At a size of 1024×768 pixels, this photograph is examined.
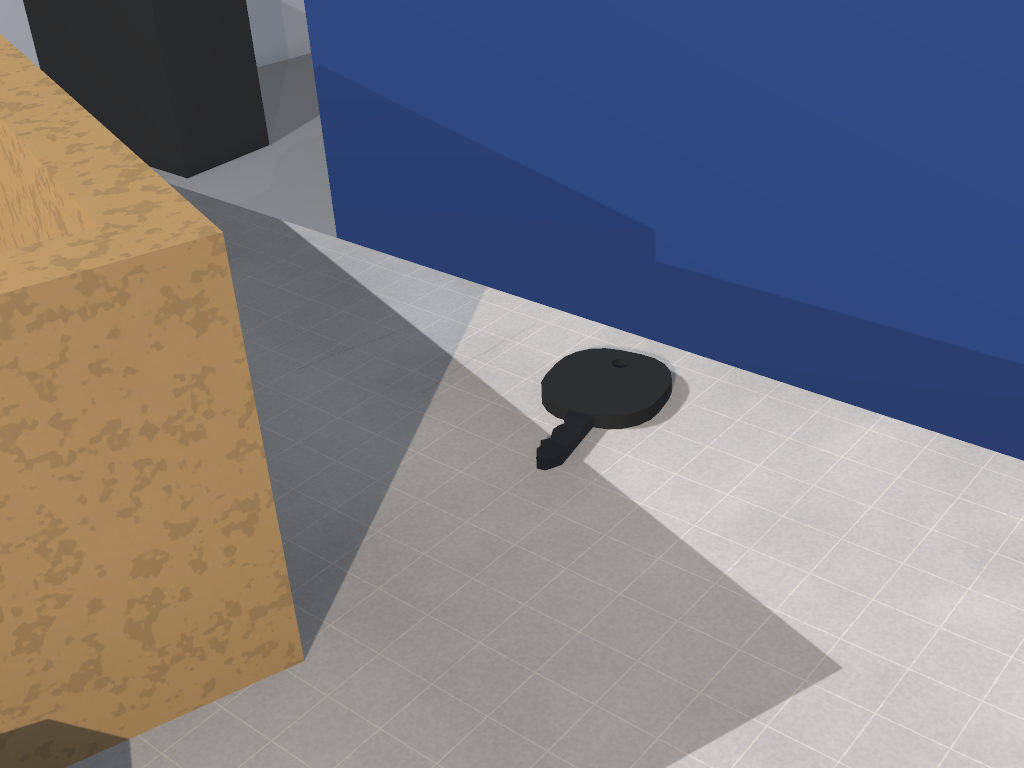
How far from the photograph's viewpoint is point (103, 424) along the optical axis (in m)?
0.167

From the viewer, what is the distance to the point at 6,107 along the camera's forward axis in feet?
0.705

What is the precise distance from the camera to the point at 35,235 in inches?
8.60

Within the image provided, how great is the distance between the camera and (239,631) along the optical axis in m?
0.193

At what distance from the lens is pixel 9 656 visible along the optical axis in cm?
17.4

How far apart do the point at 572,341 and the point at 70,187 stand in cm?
13.3

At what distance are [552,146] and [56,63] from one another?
8.924 feet

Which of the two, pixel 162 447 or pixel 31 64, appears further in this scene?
pixel 31 64

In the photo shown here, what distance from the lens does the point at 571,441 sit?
248mm

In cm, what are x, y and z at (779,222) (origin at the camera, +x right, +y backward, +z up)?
(13.9, -65.8, 8.4)

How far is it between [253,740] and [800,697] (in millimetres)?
82

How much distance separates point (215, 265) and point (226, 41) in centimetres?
294.9

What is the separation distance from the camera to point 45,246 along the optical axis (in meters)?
0.164

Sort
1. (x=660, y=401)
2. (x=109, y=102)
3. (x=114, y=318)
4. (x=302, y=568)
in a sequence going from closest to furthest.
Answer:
(x=114, y=318) < (x=302, y=568) < (x=660, y=401) < (x=109, y=102)

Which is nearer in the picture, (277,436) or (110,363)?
(110,363)

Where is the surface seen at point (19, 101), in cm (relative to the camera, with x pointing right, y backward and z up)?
(-8.5, -21.7, 4.9)

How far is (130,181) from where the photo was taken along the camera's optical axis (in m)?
0.182
